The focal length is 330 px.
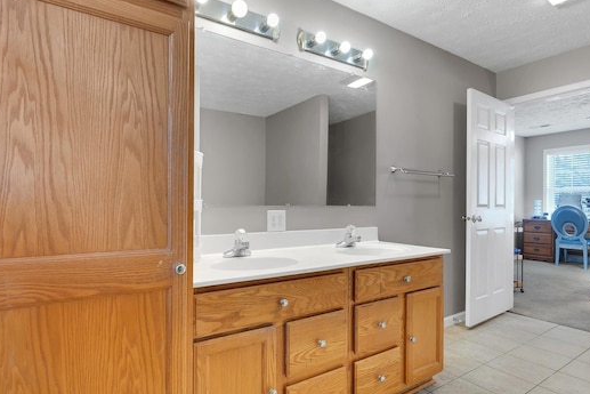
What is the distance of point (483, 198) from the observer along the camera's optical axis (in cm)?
300

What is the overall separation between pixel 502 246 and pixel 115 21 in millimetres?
3499

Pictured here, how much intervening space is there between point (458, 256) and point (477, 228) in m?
0.32

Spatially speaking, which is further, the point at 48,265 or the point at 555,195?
the point at 555,195

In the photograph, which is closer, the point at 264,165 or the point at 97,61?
the point at 97,61

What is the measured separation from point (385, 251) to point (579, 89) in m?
2.48

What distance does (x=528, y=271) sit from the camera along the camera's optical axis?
207 inches

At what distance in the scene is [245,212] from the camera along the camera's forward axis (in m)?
1.84

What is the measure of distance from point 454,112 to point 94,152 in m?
3.01

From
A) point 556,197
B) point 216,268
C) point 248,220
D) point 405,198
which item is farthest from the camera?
point 556,197

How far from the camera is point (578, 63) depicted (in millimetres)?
3022

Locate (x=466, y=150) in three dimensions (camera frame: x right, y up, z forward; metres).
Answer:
(1.56, 0.43, 3.12)

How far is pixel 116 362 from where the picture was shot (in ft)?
3.12

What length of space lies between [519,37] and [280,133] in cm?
230

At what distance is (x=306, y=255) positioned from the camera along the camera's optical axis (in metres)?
1.74

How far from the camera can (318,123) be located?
211 centimetres

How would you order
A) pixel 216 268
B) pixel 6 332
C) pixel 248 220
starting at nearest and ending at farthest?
pixel 6 332, pixel 216 268, pixel 248 220

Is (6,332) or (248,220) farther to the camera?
(248,220)

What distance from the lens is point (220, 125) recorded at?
1.75 m

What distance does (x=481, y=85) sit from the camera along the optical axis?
336 centimetres

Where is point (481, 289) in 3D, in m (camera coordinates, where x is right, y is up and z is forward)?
(1.61, -0.81, 2.95)

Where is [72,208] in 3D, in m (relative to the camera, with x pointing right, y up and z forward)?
(-0.62, -0.03, 0.89)

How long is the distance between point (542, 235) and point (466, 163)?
418 centimetres
